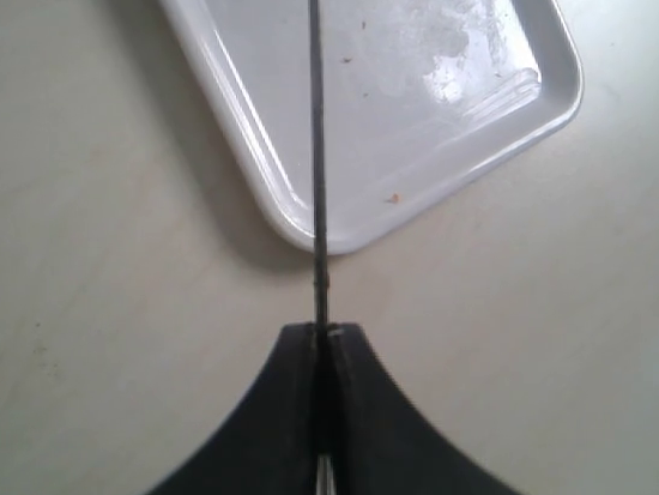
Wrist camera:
What's the distance from my viewpoint to pixel (537, 444) in centimeters?
27.2 centimeters
Along the viewing direction, how far away is pixel (212, 195) in centimeters?
20.5 centimeters
Looking at this photo, what's the depth of pixel (149, 258) in centimeters?
19.3 centimeters
In this picture, how far from the camera is pixel (391, 18) in centimeters?
24.9 centimeters
Find the depth of pixel (110, 48). Measure in centimeters.
19.2 centimeters
How much is the distance from pixel (212, 195) to pixel (391, 18) in centimeters?
11.4 centimeters
How far off is pixel (376, 67) from whoever took this picture in centimeters?
24.3 centimeters
How far is pixel (330, 171) from me, looking through this camera in centimeters?
22.7 centimeters
